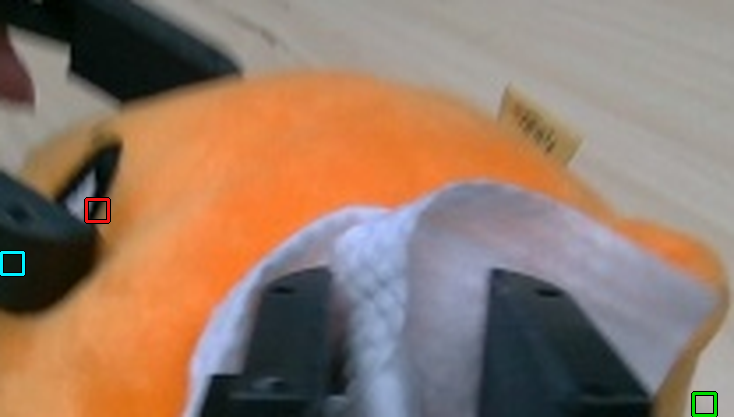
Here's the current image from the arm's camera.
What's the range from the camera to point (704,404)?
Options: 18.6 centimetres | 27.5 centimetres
18.6 centimetres
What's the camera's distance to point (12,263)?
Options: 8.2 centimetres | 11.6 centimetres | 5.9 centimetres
11.6 centimetres
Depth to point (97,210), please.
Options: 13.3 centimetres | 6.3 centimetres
13.3 centimetres
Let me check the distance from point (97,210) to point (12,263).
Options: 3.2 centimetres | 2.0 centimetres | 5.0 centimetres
2.0 centimetres
